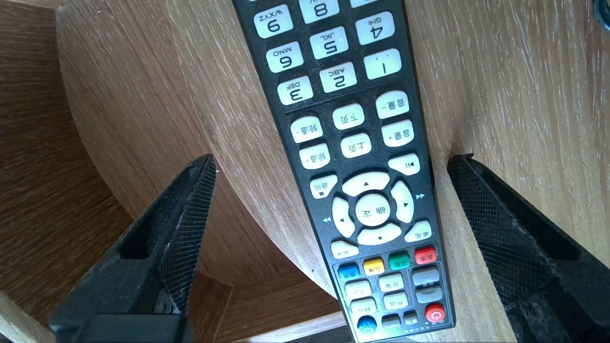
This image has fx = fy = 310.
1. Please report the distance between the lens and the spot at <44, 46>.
~21.7 cm
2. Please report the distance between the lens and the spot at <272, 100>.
~10.9 cm
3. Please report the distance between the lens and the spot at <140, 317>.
~6.1 cm
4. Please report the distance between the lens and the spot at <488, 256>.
~9.3 cm
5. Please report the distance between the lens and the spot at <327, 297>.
~22.4 cm
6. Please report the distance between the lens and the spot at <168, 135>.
~24.3 cm
